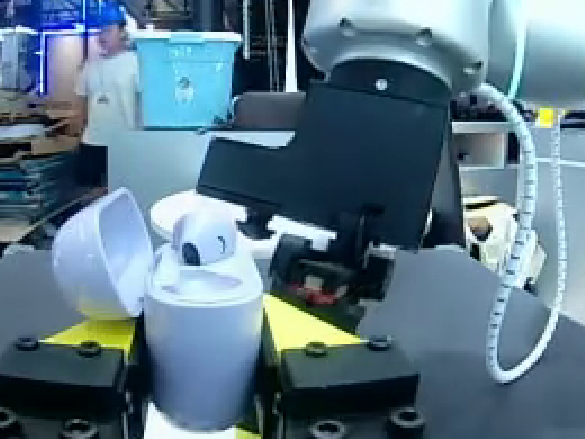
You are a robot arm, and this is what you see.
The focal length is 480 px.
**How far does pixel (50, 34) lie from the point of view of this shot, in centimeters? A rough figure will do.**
Pixel (50, 34) lies at roughly 505 cm from the camera.

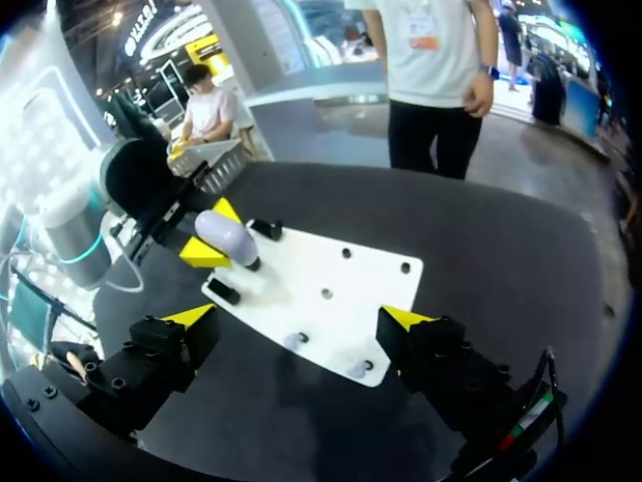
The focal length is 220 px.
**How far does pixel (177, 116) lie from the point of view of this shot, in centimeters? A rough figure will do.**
Pixel (177, 116) lies at roughly 394 cm from the camera.

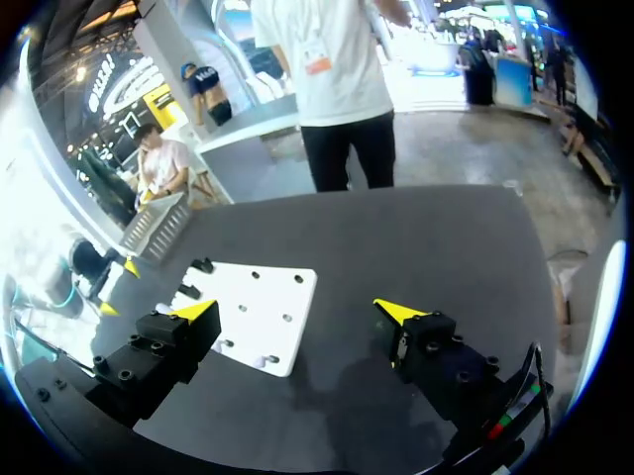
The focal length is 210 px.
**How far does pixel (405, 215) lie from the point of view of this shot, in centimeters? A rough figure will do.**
Pixel (405, 215) lies at roughly 31 cm from the camera.

